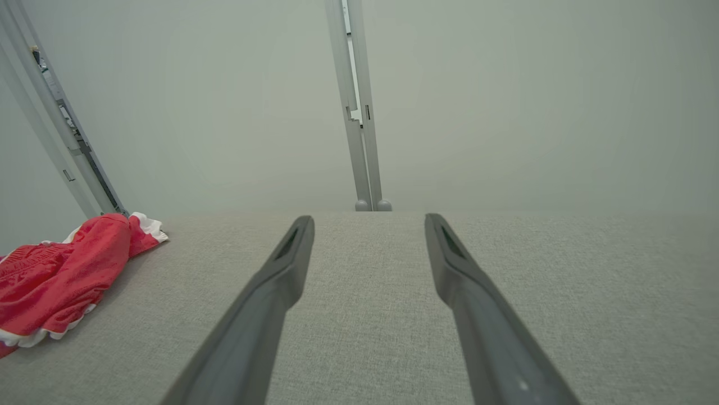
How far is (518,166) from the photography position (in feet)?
2.16

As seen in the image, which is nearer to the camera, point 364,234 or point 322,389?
point 322,389

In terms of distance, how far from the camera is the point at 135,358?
0.26 m

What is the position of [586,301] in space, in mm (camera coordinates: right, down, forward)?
(206, 91, 246)

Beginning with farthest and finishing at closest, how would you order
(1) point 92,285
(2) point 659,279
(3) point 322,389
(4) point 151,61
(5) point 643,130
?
(4) point 151,61 → (5) point 643,130 → (1) point 92,285 → (2) point 659,279 → (3) point 322,389

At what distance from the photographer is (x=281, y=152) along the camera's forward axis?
31.93 inches

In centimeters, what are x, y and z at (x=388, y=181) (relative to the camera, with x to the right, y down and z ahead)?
(8.2, -5.3, 76.5)

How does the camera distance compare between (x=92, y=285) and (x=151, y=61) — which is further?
(x=151, y=61)

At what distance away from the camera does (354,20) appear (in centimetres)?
61.5

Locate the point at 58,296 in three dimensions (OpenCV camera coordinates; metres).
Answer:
(-0.338, 0.108, 0.294)

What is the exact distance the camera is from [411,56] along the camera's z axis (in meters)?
0.62

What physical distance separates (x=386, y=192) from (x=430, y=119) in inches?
9.01

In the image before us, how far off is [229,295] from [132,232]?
0.806 ft

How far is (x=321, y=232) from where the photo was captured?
424mm

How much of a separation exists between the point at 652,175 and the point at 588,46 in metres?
0.33

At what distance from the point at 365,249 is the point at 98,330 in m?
0.32

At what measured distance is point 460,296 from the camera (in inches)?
3.06

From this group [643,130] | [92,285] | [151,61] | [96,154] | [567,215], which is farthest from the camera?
[96,154]

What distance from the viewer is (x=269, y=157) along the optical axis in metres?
0.83

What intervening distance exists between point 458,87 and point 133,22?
2.942 feet

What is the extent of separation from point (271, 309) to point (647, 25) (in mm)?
786

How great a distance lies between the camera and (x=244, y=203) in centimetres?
93.4
